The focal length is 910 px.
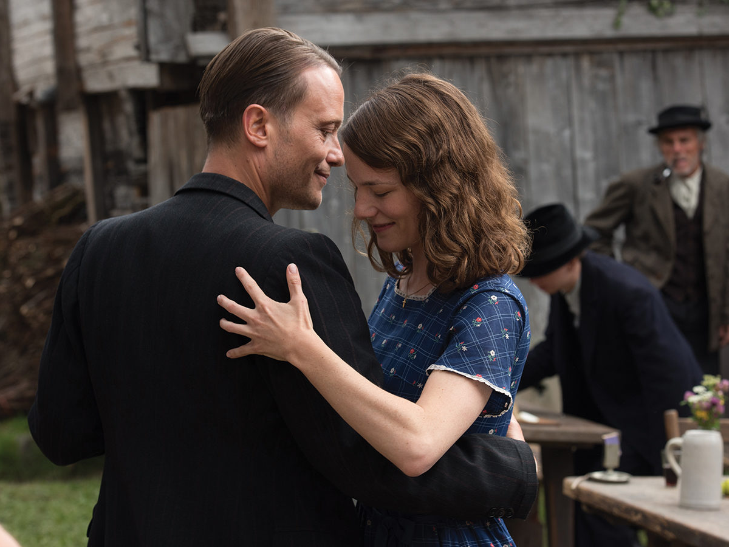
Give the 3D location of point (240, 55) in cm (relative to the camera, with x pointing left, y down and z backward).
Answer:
(24, -42, -177)

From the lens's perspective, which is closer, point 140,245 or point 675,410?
point 140,245

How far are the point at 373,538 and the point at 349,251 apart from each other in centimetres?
396

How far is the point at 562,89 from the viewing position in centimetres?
599

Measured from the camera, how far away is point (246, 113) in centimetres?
176

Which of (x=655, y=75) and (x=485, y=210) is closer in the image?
(x=485, y=210)

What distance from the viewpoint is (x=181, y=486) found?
5.44 feet

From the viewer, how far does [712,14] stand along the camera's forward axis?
5949mm

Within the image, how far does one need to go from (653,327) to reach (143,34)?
3787 mm

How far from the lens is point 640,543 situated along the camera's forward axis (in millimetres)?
4673

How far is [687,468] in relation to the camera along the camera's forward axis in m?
2.86

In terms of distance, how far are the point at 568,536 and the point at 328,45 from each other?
3129 mm

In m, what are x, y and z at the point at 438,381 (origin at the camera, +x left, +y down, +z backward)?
(-0.14, 0.21, -1.74)

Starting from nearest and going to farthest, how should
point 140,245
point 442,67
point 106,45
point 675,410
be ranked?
point 140,245, point 675,410, point 442,67, point 106,45

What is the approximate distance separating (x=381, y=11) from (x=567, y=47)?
1258 millimetres

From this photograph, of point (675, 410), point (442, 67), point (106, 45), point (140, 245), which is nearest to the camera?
point (140, 245)

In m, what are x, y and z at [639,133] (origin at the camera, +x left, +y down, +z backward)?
(-1.85, -0.94, -6.04)

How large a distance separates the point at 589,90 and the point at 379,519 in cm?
462

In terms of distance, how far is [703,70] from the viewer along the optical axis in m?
6.05

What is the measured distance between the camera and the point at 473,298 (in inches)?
73.6

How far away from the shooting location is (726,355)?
245 inches

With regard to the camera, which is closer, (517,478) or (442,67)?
(517,478)

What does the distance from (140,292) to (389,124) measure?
1.99 ft
